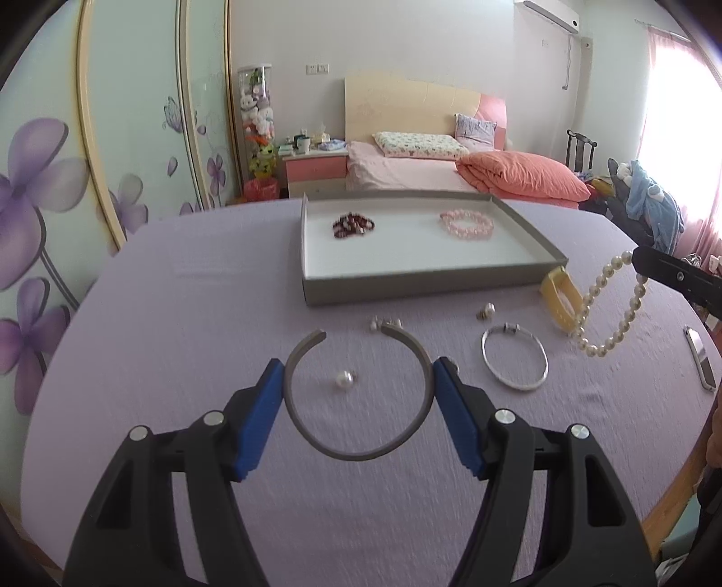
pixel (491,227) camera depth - 0.381 m.
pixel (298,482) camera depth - 0.145 m.
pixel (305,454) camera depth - 0.159 m.
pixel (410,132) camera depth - 1.964 m.
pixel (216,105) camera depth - 1.342 m.
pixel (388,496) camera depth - 0.139 m.
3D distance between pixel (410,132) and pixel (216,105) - 1.506 m.
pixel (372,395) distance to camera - 0.195 m.
